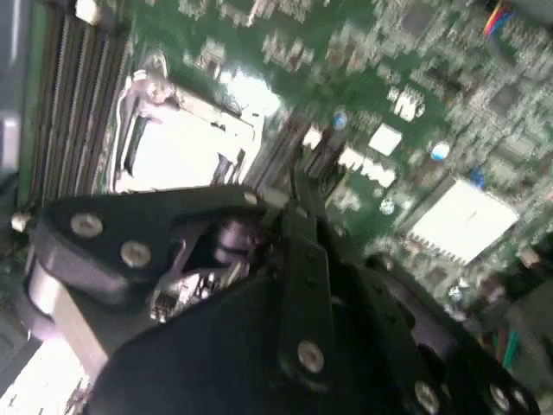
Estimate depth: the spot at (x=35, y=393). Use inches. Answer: 16.6 in
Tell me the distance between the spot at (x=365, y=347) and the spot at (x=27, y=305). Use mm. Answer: 79 mm
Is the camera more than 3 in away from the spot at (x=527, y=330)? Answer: Yes
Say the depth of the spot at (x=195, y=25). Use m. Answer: 0.160 m
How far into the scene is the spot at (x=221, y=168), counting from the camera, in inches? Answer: 7.7 in
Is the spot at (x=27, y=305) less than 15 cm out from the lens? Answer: Yes
